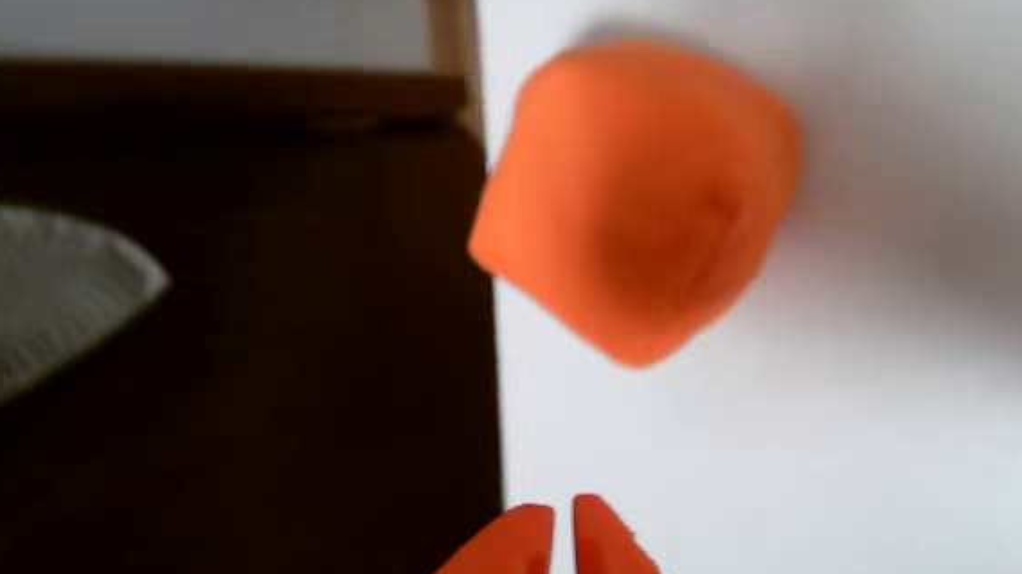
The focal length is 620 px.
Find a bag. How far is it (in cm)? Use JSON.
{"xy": [645, 197], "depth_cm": 15.8}
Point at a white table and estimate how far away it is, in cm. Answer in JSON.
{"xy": [932, 443], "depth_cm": 17.3}
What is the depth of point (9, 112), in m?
0.420
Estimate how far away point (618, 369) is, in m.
0.222
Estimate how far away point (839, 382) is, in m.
0.183
